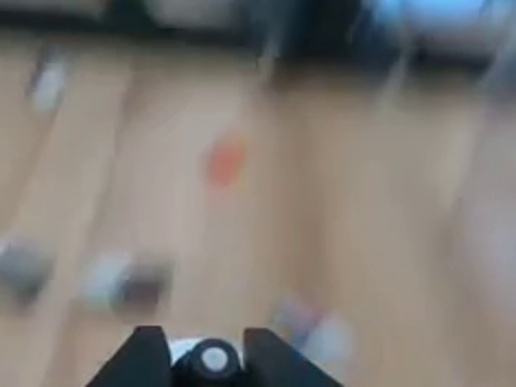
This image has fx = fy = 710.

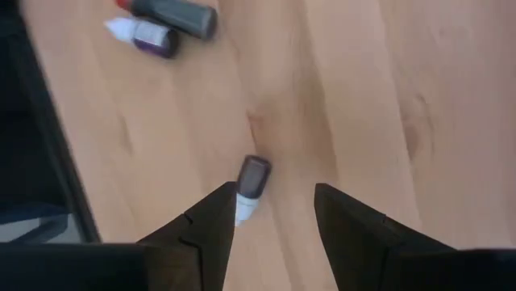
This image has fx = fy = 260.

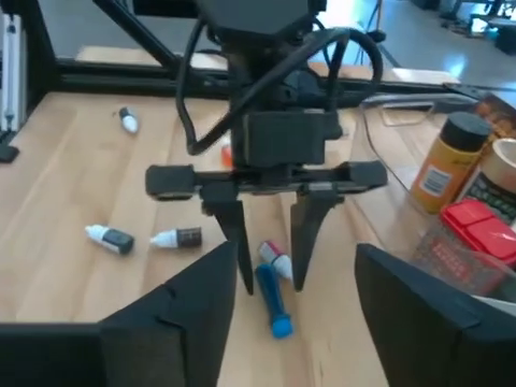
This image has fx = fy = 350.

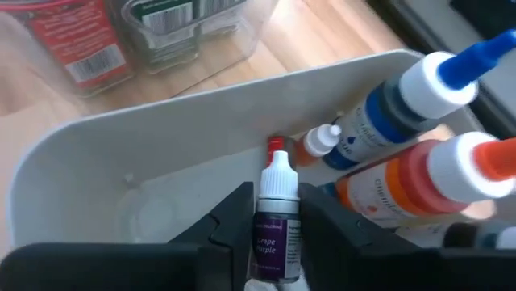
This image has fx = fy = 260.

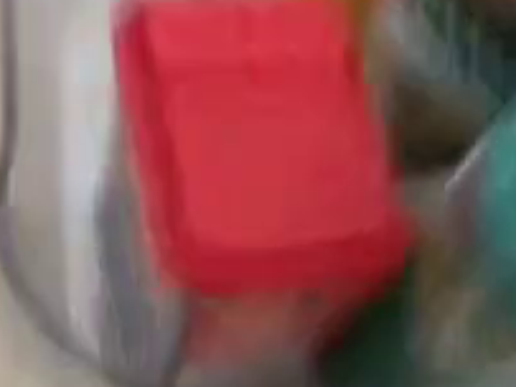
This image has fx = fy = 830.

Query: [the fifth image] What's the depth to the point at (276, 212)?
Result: 14.9 cm
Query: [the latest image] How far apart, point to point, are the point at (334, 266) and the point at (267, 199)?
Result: 1.7 cm
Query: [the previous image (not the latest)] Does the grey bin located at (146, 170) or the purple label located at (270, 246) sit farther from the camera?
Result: The grey bin
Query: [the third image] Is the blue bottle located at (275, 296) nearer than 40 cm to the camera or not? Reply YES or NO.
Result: YES
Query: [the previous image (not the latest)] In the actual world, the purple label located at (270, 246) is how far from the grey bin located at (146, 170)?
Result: 9.2 cm
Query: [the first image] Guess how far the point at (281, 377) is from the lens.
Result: 8.6 cm
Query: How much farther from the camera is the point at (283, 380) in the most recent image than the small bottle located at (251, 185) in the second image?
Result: 4.8 cm
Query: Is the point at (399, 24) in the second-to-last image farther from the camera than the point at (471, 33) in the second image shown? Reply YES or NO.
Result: YES
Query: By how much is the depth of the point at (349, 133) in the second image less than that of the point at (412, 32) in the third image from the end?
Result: 360.4 cm
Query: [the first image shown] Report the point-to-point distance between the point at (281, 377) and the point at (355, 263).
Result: 33.9 cm
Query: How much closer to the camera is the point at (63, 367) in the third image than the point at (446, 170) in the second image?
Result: 12.2 cm
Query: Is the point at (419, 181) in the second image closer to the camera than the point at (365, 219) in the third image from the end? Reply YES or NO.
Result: YES
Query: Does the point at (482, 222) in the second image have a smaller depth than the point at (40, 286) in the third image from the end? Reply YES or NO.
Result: YES
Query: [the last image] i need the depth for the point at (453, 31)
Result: 19.2 cm
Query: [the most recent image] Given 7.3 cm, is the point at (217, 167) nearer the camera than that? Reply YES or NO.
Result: NO
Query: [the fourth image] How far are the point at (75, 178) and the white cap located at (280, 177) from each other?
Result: 8.2 cm
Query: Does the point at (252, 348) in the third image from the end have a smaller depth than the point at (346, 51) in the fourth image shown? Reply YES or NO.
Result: NO
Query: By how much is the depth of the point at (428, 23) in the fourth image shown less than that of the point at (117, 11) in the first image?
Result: 36.6 cm
